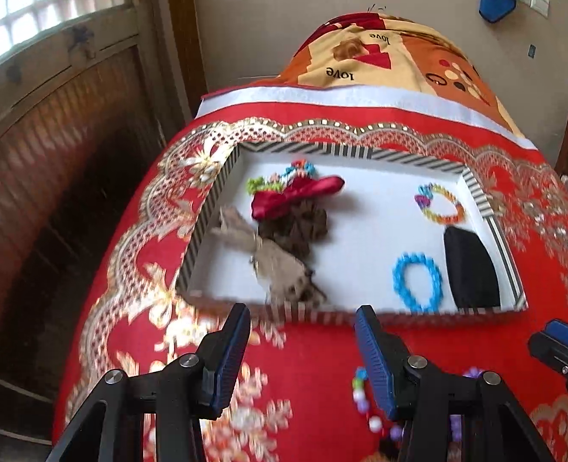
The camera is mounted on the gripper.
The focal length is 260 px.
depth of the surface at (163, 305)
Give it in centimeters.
approximately 23.3 cm
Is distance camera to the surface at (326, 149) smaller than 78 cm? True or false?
true
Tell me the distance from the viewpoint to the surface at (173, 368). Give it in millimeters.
approximately 72 mm
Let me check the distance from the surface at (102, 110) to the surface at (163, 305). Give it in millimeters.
approximately 397 mm
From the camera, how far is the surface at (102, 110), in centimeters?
approximately 36.9 cm
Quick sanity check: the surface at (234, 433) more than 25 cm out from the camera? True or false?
false
